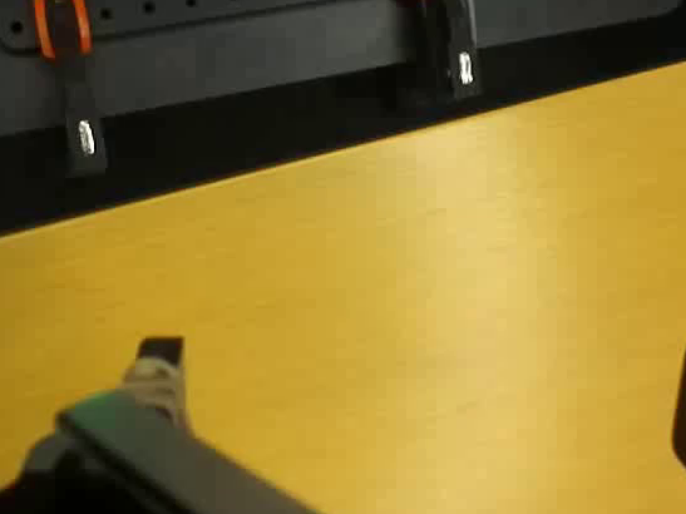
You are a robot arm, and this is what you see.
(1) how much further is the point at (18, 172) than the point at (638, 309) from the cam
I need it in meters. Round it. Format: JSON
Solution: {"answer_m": 0.67}
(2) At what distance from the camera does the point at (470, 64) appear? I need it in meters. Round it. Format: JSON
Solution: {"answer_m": 0.57}
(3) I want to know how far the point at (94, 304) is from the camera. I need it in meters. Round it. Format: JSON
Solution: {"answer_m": 0.51}
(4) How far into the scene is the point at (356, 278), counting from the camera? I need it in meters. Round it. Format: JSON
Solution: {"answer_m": 0.56}
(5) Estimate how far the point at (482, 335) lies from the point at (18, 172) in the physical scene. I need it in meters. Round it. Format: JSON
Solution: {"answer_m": 0.91}
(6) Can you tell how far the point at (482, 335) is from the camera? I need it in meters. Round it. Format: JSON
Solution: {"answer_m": 0.59}
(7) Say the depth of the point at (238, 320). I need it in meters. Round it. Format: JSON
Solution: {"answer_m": 0.54}
